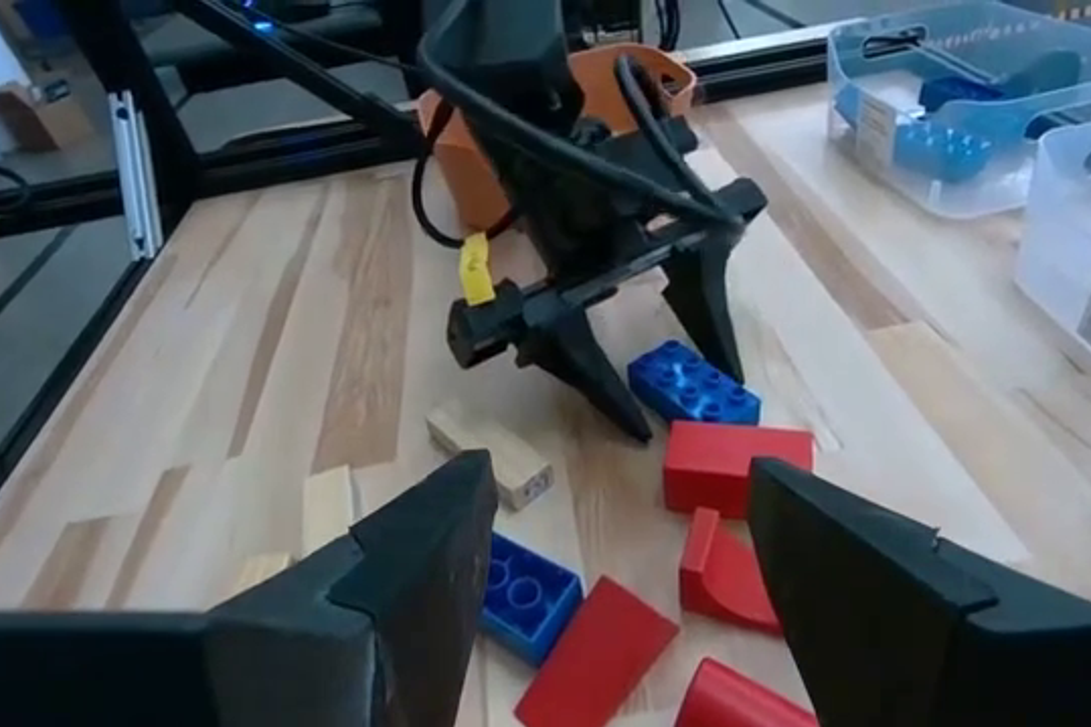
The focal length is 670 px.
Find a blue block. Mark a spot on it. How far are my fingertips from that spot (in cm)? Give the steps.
Where the fingertips would meet: at (635, 485), depth ≈ 10.9 cm
Blue block: at (531, 590), depth ≈ 25.7 cm
Forward = object depth − fingertip depth = 25.7 − 10.9 = 14.8 cm
Right of the fingertips ≈ -2.6 cm
Down from the fingertips ≈ 6.6 cm
Straight-line distance = √(forward² + right² + down²) = √(14.8² + (-2.6)² + 6.6²) = 16.4 cm
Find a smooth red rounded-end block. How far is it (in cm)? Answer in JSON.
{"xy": [729, 701], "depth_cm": 20.9}
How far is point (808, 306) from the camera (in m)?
0.395
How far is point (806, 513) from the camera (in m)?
0.087
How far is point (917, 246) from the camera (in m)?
0.426
